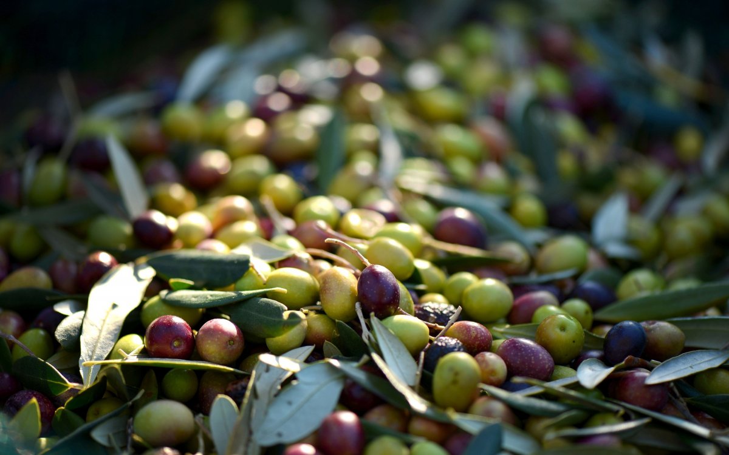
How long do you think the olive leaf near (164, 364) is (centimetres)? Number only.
6

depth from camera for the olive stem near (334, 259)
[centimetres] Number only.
38

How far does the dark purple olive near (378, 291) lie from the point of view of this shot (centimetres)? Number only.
34

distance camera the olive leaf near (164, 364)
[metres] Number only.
0.33

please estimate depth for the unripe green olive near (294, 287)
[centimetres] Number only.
36

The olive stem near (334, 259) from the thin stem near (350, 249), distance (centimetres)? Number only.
2

